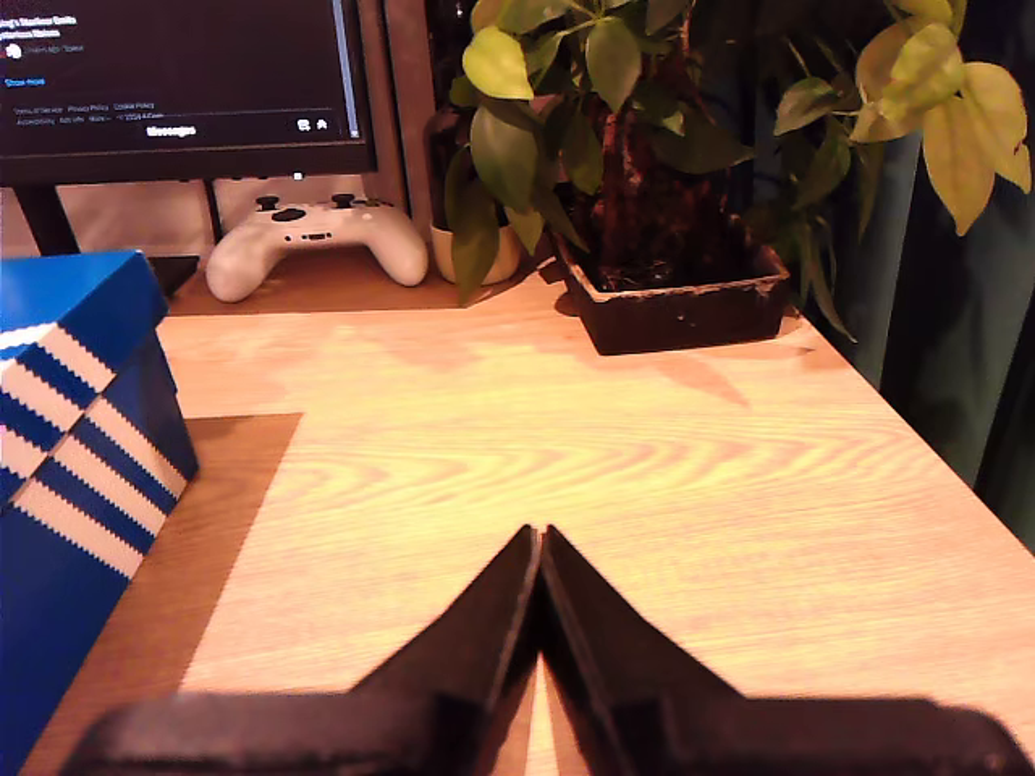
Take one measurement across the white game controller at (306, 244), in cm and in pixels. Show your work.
Physical span ≈ 14.8 cm
Edges: (212, 253), (418, 234)
Apparent span = √((418 - 212)² + (253 - 234)²) = 207 px
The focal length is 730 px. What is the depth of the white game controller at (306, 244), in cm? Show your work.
Depth = focal length · physical span / apparent span = 730 · 14.8 / 207 = 52.2 cm
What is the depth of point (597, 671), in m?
0.083
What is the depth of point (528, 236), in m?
0.516
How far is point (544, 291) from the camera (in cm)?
53.2
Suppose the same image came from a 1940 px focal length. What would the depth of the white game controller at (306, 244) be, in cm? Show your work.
Depth = focal length · physical span / apparent span = 1940 · 14.8 / 207 = 138.7 cm
